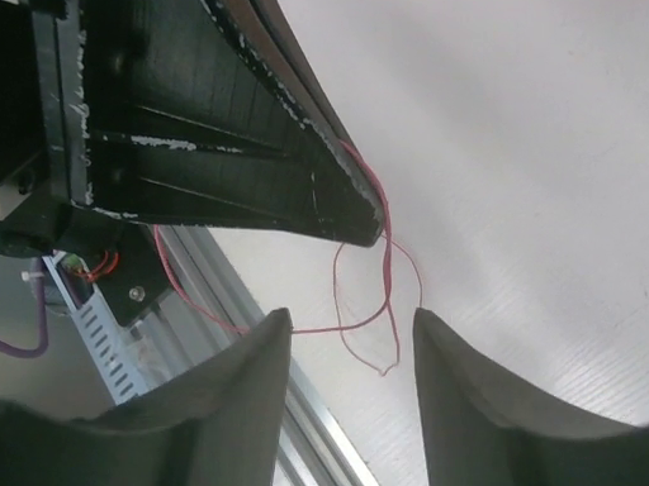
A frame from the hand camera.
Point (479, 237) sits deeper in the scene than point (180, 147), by 8.9 inches.
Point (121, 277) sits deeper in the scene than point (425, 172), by 3.4 inches.
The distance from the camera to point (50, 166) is 4.8 inches.
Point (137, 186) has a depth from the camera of 5.3 inches.
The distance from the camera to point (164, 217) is 5.3 inches.
